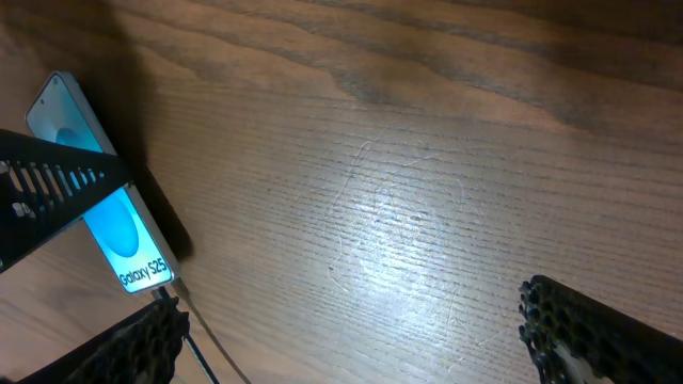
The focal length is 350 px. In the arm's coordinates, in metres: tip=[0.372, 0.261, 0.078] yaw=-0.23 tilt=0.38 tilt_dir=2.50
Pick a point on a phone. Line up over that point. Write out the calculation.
Phone: pixel (62, 122)
Where the gripper would land: (397, 218)
Gap right in the picture ≈ -0.209 m
Gap up in the picture ≈ 0.041 m
Picture right, in the arm's axes = (cos(yaw), sin(yaw)) = (cos(-0.23), sin(-0.23)) = (0.974, -0.228)
Picture up, in the arm's axes = (-sin(yaw), cos(yaw)) = (0.228, 0.974)
Move = gap right × picture right + gap up × picture up = -0.209 × (0.974, -0.228) + 0.041 × (0.228, 0.974) = (-0.194, 0.088) m
New position = tip + move = (0.372, 0.261) + (-0.194, 0.088) = (0.178, 0.349) m
Distance to move = √((-0.194)² + 0.088²) = 0.213 m
Lined up before moving (within 0.02 m)? 0.213 ≥ 0.02, so no
